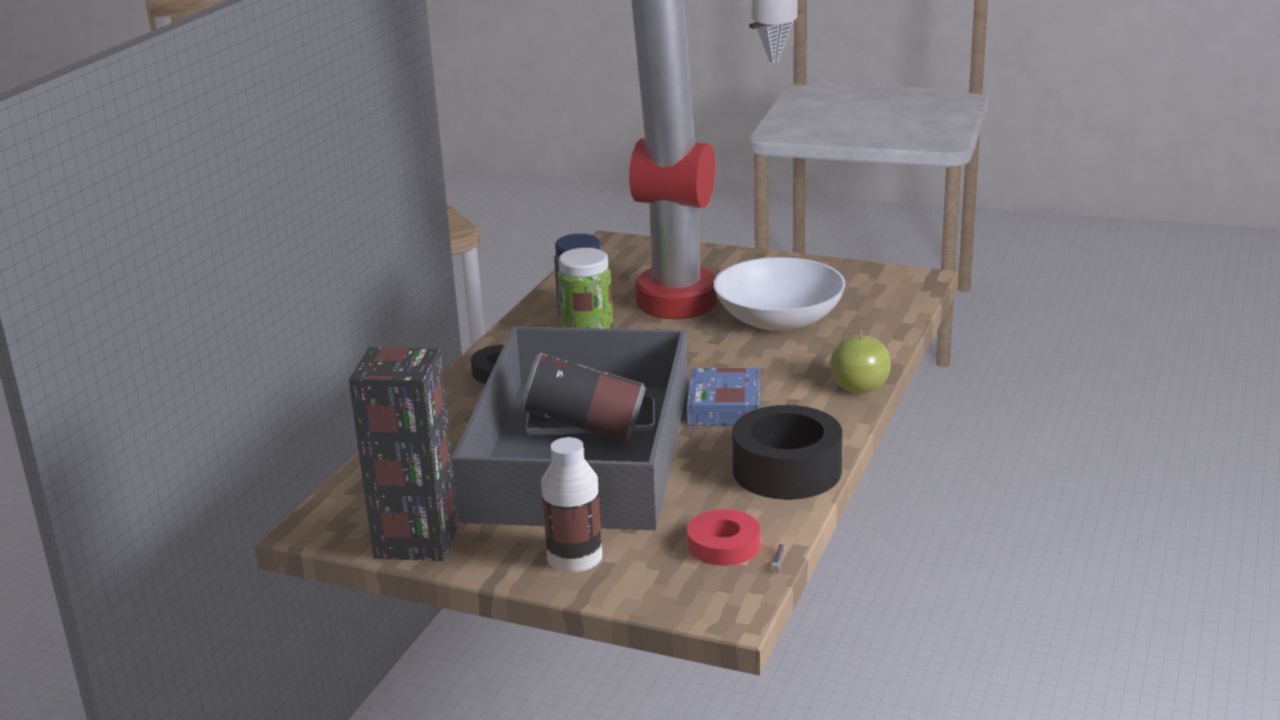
Which one is closer up, the point at 547,111 or the bottle at 571,509? The bottle at 571,509
Determine whether the can at 582,397 is positioned at a distance of less than 300 centimeters from the camera. Return a boolean. True
Quick one: depth of the box at 405,452? [cm] 146 centimeters
Hey, which is nearer the camera, the point at 899,157 or the point at 651,417? The point at 651,417
Camera-to-point at 379,519 range? [cm] 149 centimeters
